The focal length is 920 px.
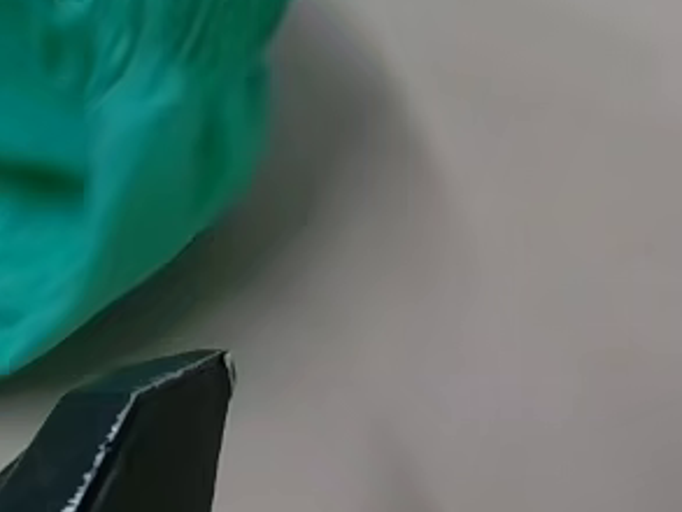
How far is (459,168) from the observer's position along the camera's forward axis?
199mm

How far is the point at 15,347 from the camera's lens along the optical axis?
0.18m

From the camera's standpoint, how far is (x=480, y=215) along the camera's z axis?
19.1 cm

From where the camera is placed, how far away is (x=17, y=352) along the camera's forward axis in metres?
0.18

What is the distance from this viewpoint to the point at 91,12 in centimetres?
17.6

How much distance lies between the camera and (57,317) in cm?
17.4

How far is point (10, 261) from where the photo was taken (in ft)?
0.64

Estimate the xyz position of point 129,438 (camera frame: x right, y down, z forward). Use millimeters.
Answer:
(-16, 14, 71)

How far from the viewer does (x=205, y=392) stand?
0.09 meters

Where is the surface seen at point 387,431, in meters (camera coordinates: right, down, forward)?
(0.008, 0.031, 0.162)

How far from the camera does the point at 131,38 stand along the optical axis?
170 mm
